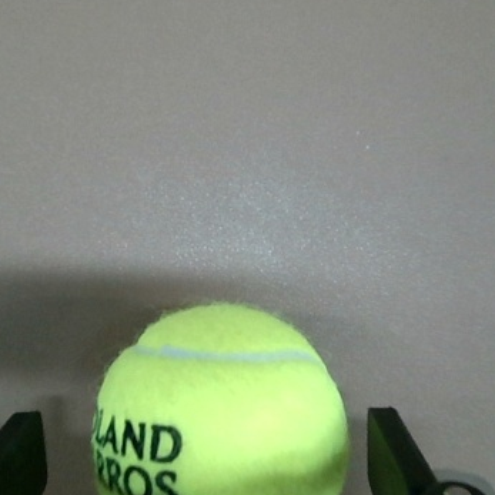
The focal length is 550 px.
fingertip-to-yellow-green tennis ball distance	5 centimetres
